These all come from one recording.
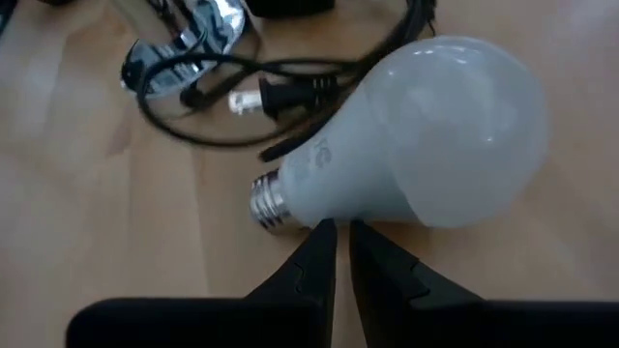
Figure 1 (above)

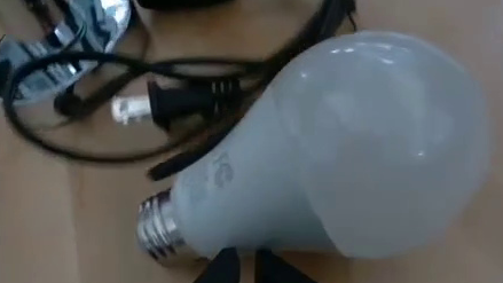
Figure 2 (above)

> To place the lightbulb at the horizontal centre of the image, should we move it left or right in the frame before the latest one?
left
